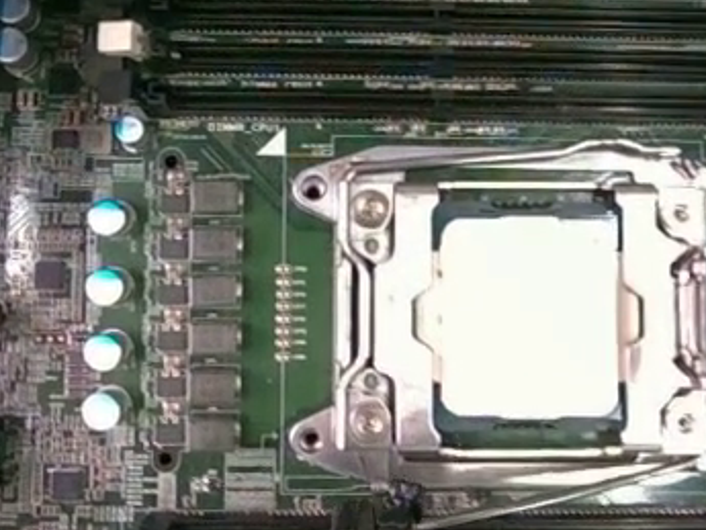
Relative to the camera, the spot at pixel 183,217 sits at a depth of 18 cm.
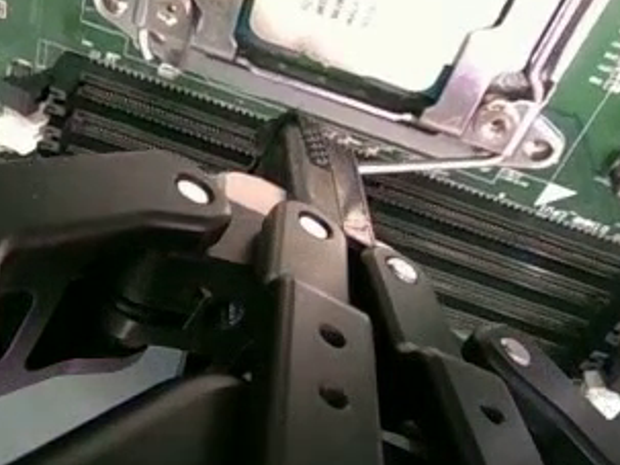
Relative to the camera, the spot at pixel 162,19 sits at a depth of 16 cm.
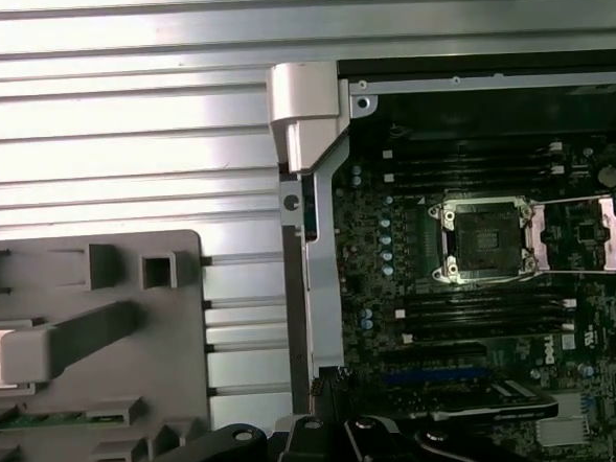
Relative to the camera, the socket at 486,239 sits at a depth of 37 cm.
